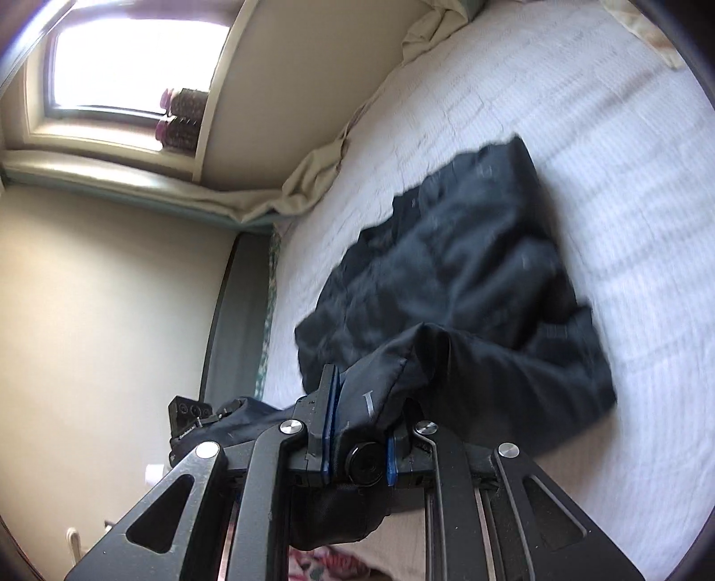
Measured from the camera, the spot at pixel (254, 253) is 49.8 in away.
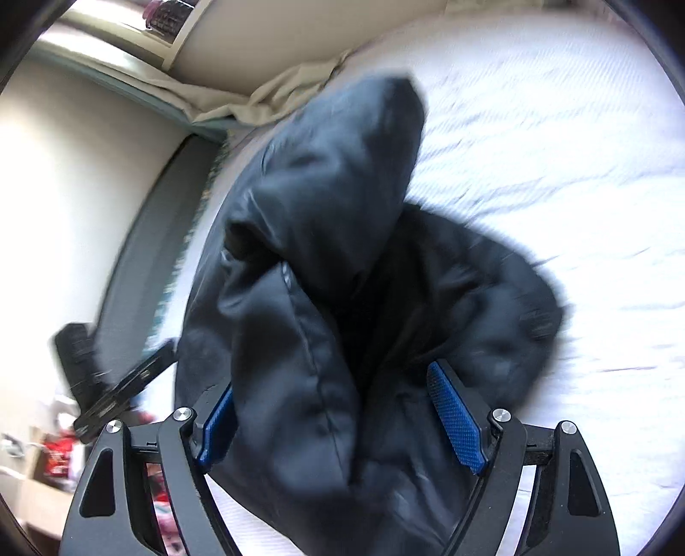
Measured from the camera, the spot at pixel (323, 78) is 22.4 in away.
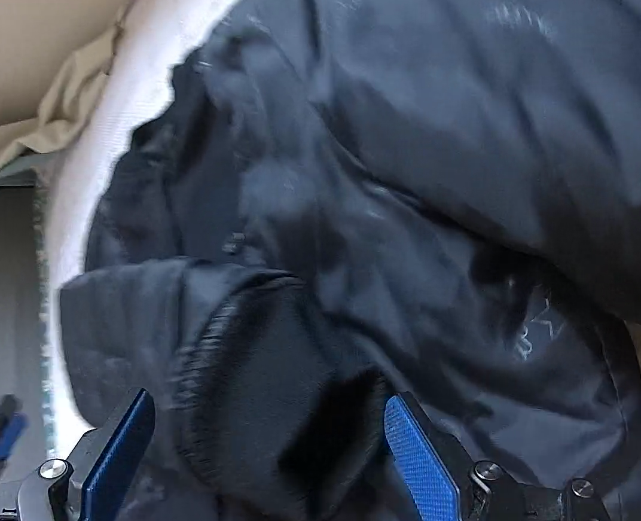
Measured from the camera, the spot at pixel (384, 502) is 4.3 in away.
